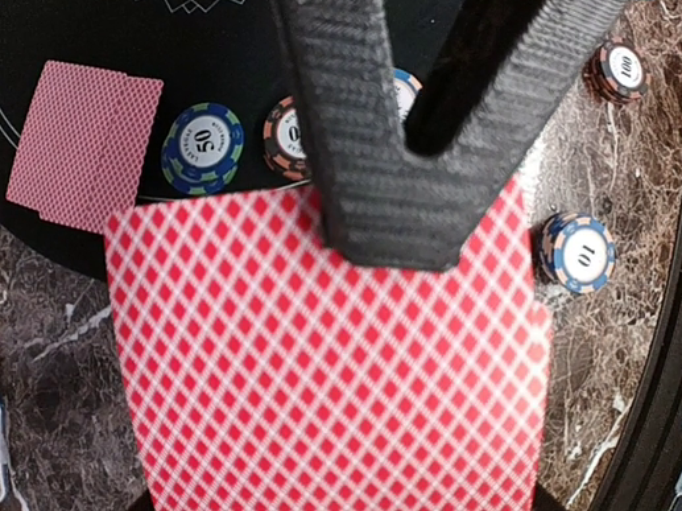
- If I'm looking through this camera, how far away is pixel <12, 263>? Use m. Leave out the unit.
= 0.233
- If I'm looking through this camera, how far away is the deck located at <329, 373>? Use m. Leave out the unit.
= 0.062
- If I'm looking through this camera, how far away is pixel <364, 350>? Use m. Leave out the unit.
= 0.062
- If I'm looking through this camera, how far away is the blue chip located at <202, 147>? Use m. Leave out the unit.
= 0.212
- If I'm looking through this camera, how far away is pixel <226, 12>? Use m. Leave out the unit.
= 0.226
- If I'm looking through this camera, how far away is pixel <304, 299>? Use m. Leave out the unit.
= 0.061
